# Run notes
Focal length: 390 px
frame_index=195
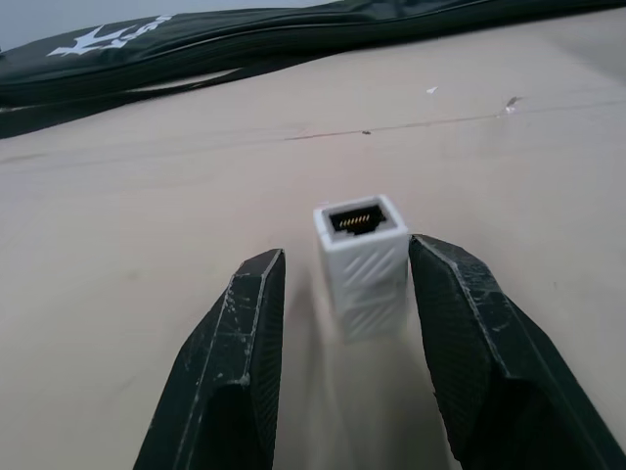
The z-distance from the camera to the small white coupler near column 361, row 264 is 10 cm.
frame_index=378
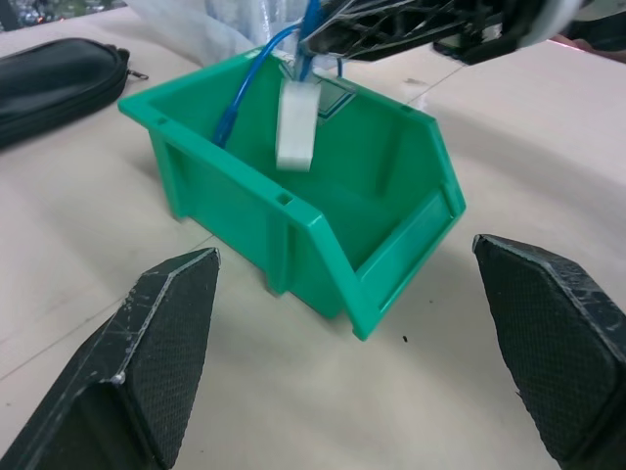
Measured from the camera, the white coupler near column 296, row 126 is 21 cm away.
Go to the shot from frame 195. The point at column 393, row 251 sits 10 cm from the camera.
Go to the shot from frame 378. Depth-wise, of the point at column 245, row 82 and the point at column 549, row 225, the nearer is the point at column 245, row 82.
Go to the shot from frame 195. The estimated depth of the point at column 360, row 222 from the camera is 11 cm.
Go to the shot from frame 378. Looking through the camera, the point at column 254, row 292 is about 23 cm away.
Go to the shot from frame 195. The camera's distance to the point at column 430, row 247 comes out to 9 cm.
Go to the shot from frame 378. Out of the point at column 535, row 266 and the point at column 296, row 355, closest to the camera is the point at column 535, row 266.
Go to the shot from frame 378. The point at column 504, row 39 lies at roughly 15 cm from the camera.
